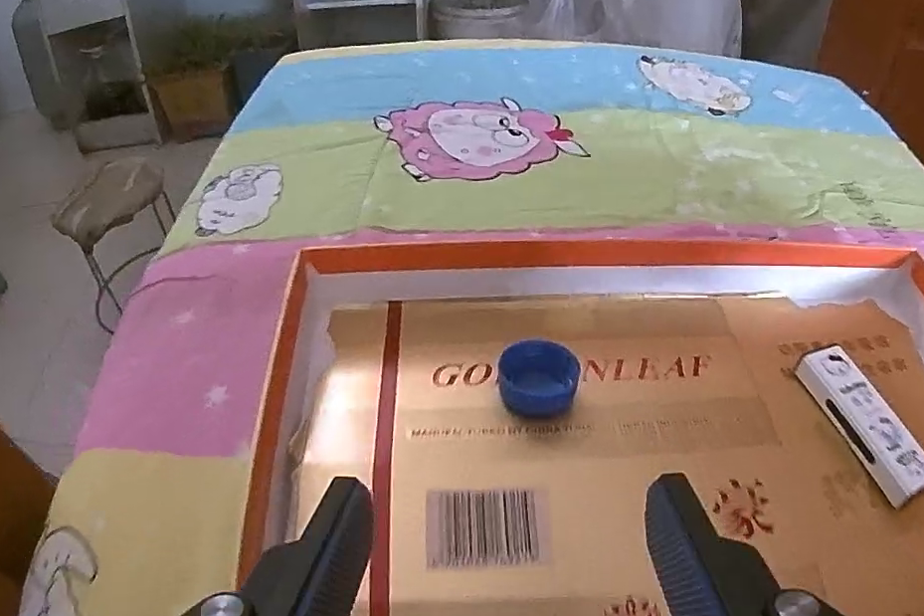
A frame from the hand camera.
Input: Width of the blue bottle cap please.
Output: 30 mm
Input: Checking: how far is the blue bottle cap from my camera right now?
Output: 234 mm
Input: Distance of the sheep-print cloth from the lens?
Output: 369 mm
